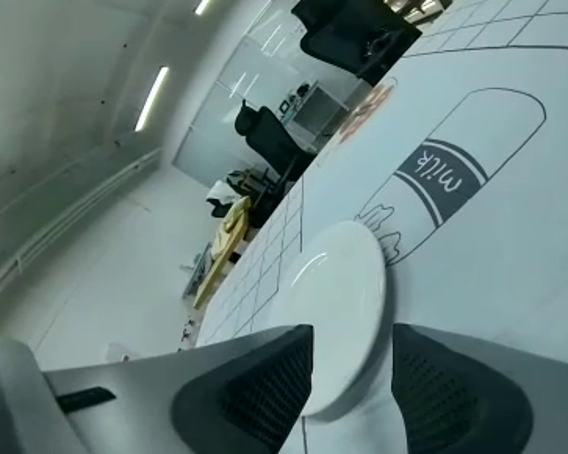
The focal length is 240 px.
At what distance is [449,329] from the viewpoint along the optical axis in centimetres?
8.5

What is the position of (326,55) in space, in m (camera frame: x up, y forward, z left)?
(0.831, 0.974, -0.164)

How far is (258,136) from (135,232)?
336.7cm

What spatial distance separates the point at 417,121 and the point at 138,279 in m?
4.181

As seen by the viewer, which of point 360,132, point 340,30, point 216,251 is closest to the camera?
point 360,132

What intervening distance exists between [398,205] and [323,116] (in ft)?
15.249

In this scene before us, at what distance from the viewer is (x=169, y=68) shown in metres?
4.263

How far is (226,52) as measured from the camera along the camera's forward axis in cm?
402.6

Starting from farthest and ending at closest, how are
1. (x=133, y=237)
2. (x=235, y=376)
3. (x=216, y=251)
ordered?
(x=133, y=237) > (x=216, y=251) > (x=235, y=376)

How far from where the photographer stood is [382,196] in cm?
18.7

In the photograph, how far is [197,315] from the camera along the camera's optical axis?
3.588 m

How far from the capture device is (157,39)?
11.652ft

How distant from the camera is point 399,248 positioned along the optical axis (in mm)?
141

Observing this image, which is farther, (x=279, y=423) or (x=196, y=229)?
(x=196, y=229)

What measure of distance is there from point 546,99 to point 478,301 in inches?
5.00

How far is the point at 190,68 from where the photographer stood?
13.956 ft

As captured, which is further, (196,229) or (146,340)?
(196,229)

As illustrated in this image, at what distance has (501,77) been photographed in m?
0.108

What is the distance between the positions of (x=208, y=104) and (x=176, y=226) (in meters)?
2.539

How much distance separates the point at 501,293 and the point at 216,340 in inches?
19.14

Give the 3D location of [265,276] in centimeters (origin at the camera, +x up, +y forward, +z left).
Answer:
(-7.6, 37.3, 3.0)

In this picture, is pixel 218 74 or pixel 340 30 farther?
pixel 218 74

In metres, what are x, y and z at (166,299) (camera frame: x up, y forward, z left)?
(-1.085, 3.533, 1.791)
